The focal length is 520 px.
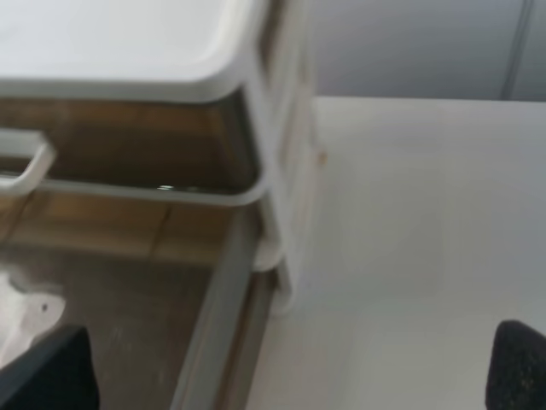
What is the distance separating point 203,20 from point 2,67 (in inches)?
4.30

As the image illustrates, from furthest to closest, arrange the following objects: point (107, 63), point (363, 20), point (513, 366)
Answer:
point (363, 20)
point (107, 63)
point (513, 366)

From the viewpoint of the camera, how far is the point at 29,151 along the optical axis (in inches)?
12.50

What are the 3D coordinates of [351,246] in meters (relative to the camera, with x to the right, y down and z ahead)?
(0.074, 0.039, 0.505)

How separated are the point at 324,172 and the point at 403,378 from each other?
0.23 meters

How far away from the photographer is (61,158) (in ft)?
1.11

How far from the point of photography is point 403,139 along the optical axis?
572 millimetres

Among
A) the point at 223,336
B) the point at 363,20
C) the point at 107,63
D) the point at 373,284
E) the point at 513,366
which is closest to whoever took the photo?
the point at 513,366

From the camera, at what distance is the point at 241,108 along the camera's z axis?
0.927 ft

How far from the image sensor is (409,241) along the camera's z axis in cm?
50.2

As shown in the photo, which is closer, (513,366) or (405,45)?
(513,366)

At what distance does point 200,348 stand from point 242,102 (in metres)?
0.14

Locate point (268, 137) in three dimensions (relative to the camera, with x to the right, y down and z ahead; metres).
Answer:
(-0.004, -0.042, 0.318)

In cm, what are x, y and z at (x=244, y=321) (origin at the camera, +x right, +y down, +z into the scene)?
(-2.3, 8.7, 39.2)

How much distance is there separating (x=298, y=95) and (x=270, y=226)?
0.13m

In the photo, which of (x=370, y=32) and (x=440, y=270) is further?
(x=370, y=32)

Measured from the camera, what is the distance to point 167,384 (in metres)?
0.46

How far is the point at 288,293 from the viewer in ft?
1.50

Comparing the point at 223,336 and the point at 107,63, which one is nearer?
the point at 107,63

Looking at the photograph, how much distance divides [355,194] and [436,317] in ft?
0.48

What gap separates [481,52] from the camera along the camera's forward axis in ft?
2.05

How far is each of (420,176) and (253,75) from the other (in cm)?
30.7

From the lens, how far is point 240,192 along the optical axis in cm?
32.3
